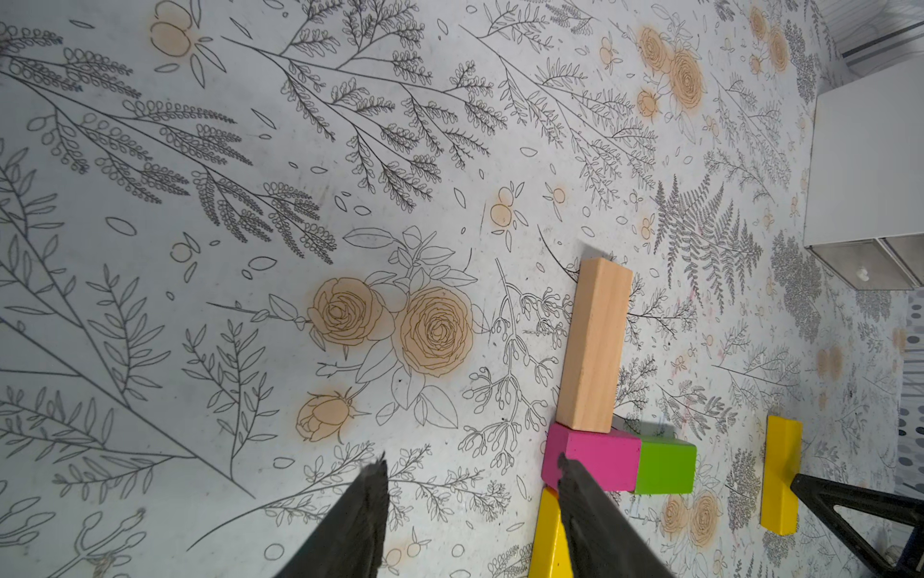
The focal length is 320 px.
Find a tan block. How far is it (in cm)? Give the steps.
Position in the image: (604, 282)
Opposite edges: (567, 340), (622, 348)
Apparent size = √((622 − 567)² + (348 − 340)²) = 56 px
Real size ≈ 3.2 cm
Distance from the camera = focal length × real size ÷ apparent size = 320 × 3.2 ÷ 56 = 18.3 cm
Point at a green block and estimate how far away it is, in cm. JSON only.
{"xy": [669, 456], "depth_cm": 20.4}
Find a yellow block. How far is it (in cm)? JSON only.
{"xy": [784, 430], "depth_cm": 28.6}
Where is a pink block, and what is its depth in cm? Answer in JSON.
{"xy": [608, 454], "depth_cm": 17.8}
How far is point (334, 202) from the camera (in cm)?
13.0
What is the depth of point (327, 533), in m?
0.067
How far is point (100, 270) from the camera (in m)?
0.099
